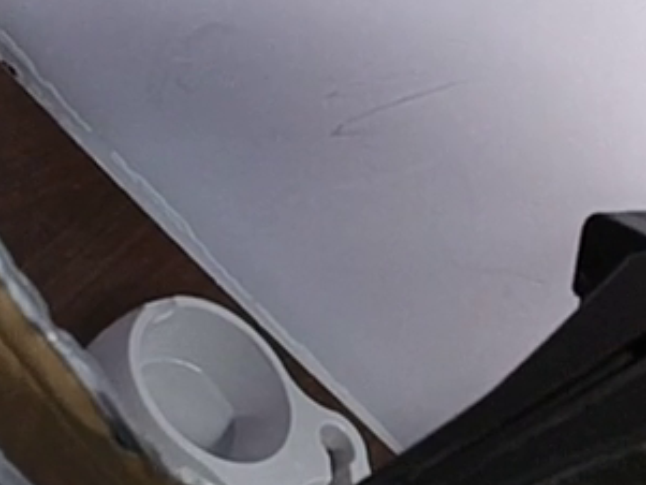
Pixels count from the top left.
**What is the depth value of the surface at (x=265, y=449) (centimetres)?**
47.0

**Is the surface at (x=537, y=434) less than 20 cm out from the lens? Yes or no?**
yes

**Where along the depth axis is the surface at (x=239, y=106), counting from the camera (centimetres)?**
62.9

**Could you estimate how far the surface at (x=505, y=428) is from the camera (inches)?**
3.8

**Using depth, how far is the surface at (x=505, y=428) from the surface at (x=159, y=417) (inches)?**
13.7

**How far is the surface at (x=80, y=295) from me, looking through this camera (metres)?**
0.505

